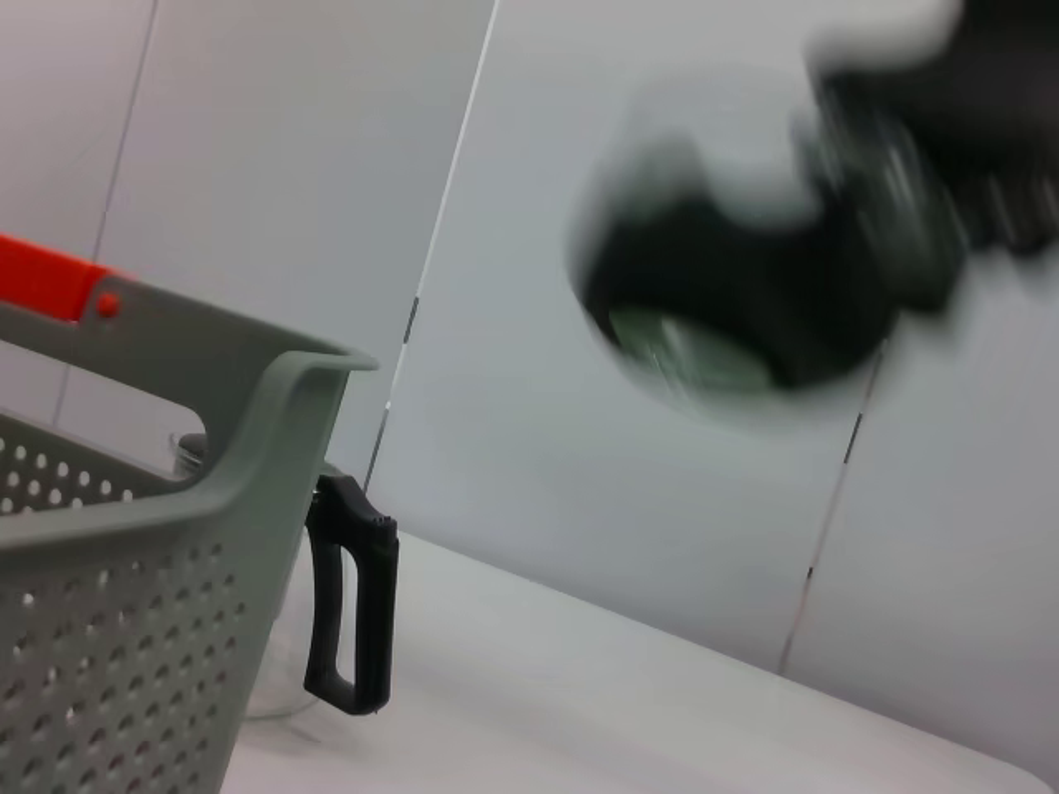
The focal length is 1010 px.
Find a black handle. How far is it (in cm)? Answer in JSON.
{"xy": [343, 520], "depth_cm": 46.4}
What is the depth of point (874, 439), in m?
0.794
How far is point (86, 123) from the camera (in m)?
0.506
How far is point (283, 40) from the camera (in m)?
0.630
